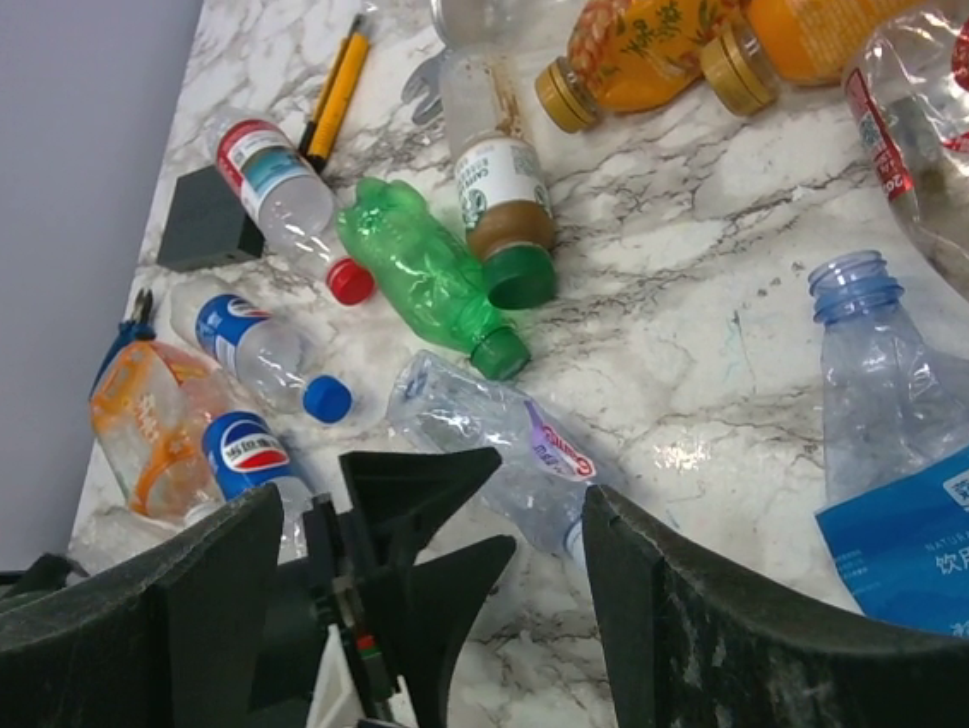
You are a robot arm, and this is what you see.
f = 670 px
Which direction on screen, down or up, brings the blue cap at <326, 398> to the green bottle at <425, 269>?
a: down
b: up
b: up

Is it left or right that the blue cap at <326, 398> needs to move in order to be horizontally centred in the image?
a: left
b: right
b: right

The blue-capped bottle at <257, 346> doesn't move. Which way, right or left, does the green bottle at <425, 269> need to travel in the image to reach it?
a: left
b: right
a: left

